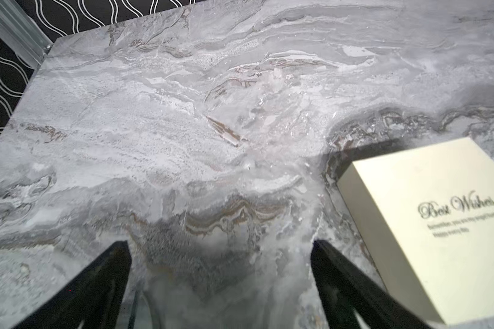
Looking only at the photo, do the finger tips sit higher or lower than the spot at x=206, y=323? Higher
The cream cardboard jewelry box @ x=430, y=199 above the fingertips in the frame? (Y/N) Y
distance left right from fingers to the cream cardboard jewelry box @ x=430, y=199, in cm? Right by 12.1 centimeters
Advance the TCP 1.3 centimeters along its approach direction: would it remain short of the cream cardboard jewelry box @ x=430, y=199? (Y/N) Y
